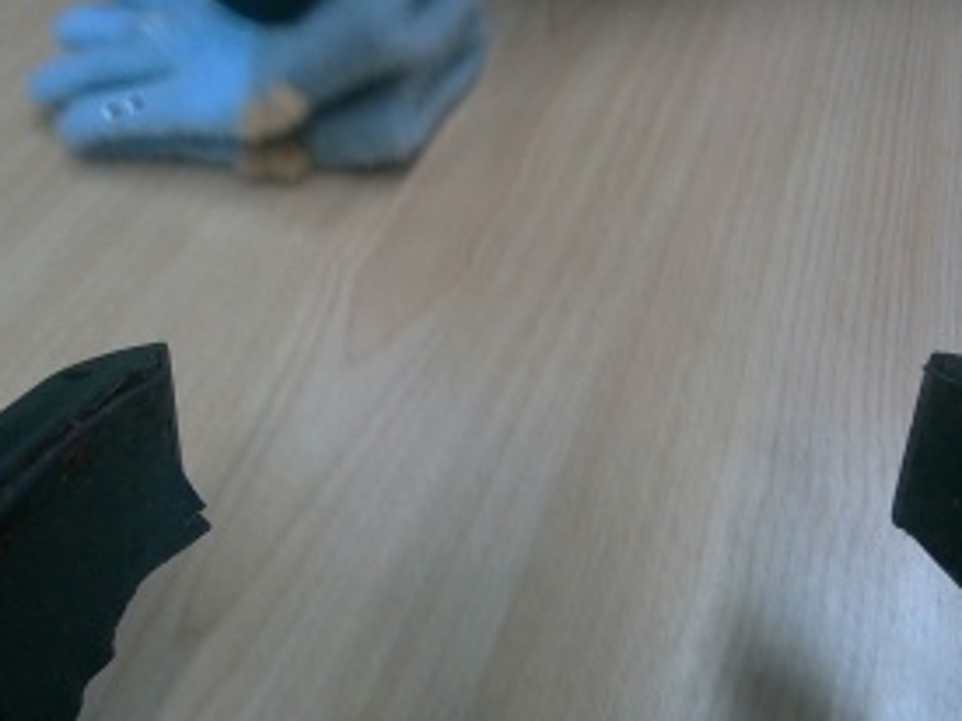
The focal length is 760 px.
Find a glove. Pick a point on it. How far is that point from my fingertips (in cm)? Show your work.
Where the fingertips would meet: at (533, 404), depth ≈ 11.4 cm
Glove: at (393, 54), depth ≈ 17.7 cm
Ahead = object depth - fingertip depth = 17.7 - 11.4 = 6.3 cm
Right of the fingertips ≈ -2.7 cm
Down from the fingertips ≈ -7.8 cm
Distance = √(ahead² + right² + down²) = √(6.3² + (-2.7)² + (-7.8)²) = 10.4 cm
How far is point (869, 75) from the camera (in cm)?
19.9
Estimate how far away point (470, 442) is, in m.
0.14
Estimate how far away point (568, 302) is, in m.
0.16
